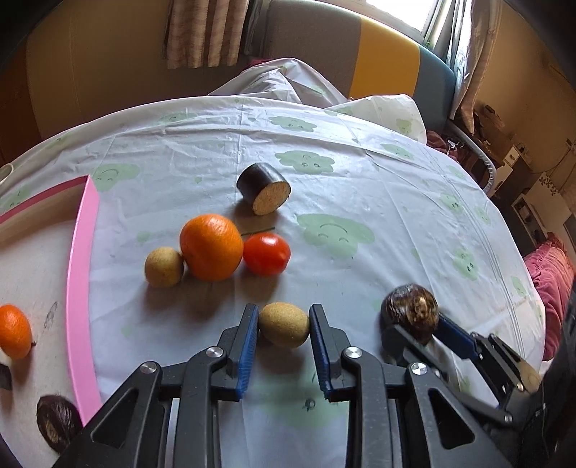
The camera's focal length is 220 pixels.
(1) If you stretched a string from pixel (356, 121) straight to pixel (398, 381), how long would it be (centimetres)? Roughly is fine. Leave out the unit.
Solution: 42
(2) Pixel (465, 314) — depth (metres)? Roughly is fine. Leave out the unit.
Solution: 0.16
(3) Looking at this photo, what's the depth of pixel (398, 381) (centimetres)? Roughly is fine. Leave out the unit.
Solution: 6
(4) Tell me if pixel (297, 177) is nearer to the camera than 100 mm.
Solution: nope
